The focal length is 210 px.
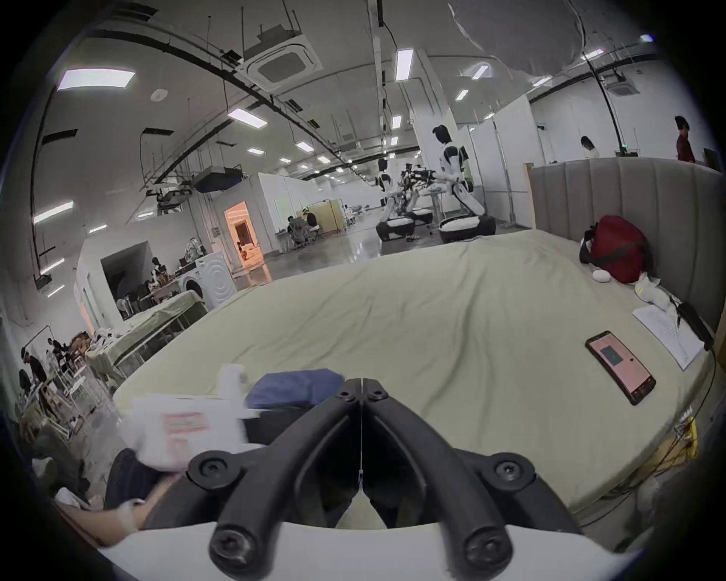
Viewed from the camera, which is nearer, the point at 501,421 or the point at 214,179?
the point at 501,421

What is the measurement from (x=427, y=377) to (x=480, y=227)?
2.454 metres

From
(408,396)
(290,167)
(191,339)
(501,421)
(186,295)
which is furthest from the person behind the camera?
(290,167)

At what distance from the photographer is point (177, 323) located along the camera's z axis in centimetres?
168.8

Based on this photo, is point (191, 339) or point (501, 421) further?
point (191, 339)

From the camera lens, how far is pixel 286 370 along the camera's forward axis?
1.446ft

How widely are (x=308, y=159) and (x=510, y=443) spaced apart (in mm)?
9196

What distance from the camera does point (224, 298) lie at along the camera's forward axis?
264.1cm

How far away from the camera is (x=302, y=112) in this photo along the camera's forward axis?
5948mm

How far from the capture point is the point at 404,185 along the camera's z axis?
3.760 m

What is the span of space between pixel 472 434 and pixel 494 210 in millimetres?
4209

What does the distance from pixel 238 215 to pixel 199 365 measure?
8428 mm

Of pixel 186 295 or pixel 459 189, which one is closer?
pixel 186 295

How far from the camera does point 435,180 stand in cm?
223.5

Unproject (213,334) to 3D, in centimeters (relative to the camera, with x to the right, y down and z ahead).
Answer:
(-63.8, 18.6, 76.4)

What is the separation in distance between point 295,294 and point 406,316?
0.595 m

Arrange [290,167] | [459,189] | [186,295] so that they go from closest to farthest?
[186,295]
[459,189]
[290,167]

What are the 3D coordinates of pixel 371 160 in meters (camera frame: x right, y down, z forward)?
(0.345, -5.027, 7.316)

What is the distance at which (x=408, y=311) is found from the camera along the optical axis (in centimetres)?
55.4

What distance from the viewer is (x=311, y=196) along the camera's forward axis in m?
7.742

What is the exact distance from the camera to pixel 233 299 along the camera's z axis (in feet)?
4.056

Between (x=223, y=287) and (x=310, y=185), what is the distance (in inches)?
253.17

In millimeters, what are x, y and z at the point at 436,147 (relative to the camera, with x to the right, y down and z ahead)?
(1992, -3900, 4779)
